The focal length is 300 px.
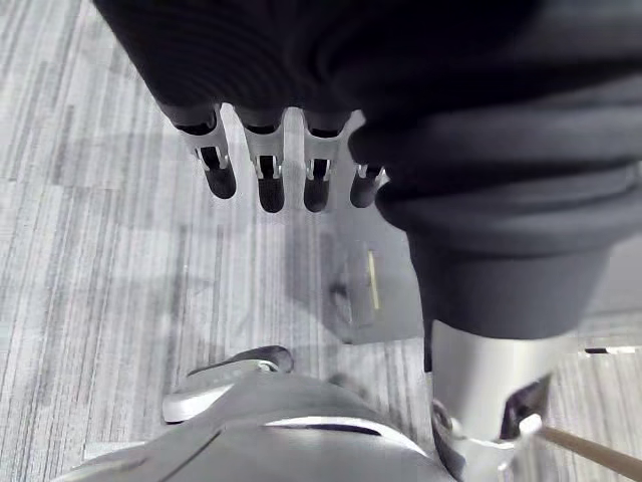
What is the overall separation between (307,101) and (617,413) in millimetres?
936

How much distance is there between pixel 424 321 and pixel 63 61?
2.795 feet

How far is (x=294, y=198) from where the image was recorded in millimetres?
628

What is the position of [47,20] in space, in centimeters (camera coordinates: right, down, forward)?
(-57.9, -47.2, 61.0)

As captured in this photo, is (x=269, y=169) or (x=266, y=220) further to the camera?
(x=266, y=220)

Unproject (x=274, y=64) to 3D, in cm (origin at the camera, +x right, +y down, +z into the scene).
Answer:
(-1.2, -3.9, 6.4)

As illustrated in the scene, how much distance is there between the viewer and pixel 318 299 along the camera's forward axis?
584 mm

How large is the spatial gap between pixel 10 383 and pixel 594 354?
1102 mm

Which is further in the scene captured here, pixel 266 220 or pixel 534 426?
pixel 266 220

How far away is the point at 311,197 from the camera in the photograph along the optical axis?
17.3 cm

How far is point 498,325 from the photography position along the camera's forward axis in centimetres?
6.6

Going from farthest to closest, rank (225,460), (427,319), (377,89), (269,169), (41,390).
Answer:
(41,390)
(269,169)
(225,460)
(427,319)
(377,89)

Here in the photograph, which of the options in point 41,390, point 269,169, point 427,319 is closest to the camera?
point 427,319

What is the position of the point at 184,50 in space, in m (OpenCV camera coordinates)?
(-0.031, -0.043, 0.065)

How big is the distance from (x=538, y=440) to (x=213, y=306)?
0.66 meters

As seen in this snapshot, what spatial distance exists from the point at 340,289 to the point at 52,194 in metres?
0.54

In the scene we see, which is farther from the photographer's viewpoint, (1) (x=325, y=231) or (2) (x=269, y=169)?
(1) (x=325, y=231)

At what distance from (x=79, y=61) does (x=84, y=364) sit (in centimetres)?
58.0

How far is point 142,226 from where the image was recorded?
0.56 m

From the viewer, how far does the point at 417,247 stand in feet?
0.22

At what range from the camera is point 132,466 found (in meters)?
0.07

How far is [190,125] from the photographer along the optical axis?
0.361 feet

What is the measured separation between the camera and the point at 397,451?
0.11 meters
